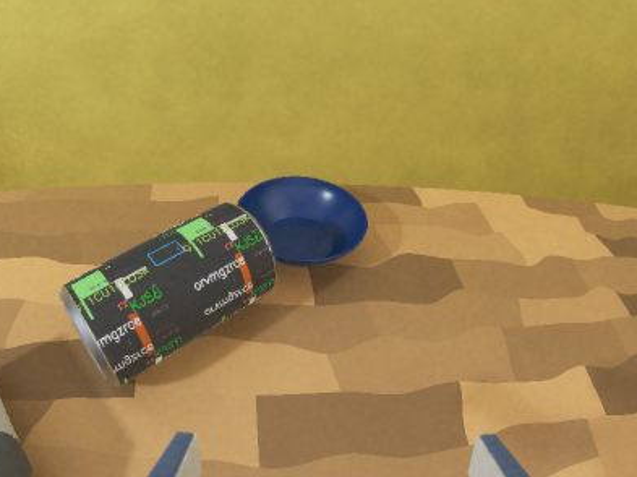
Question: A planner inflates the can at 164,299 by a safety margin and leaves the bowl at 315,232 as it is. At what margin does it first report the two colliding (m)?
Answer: 0.006

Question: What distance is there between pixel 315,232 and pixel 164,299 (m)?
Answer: 0.157

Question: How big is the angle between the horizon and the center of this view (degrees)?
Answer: 42

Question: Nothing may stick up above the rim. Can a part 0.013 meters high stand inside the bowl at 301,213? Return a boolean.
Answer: true

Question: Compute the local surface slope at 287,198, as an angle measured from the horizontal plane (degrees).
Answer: 47

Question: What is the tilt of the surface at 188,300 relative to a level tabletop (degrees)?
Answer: 58

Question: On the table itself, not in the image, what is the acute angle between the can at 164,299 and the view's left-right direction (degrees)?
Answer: 45

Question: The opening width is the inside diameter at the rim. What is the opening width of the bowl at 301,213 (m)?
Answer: 0.096

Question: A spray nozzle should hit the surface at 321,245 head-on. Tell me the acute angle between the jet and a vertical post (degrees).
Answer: 1

